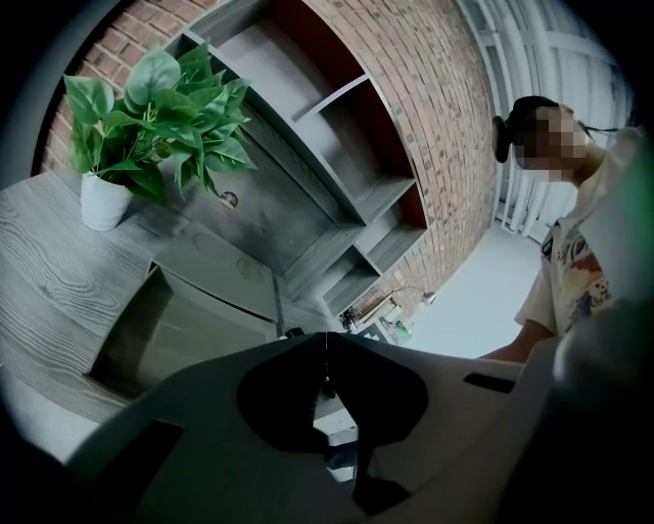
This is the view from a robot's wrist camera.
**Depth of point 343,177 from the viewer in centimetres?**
From the viewpoint of this photo, point 343,177 is 45.8 cm away.

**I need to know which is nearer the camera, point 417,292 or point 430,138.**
Between point 417,292 and point 430,138, the one closer to the camera is point 430,138.

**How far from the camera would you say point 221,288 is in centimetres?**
Point 221,288 is at a depth of 23.3 cm.

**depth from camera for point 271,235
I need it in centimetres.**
From the lens, point 271,235 is about 47.7 cm away.

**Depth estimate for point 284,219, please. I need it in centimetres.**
Along the camera's viewing axis, point 284,219 is 46.4 cm out.

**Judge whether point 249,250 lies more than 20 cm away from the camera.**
Yes.

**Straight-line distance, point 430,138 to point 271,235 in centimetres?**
In the real scene, point 430,138 and point 271,235 are separated by 77.0 cm, point to point.

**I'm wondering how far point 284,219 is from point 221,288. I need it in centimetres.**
Measured in 3D, the distance from point 221,288 to point 284,219 is 29.4 cm.

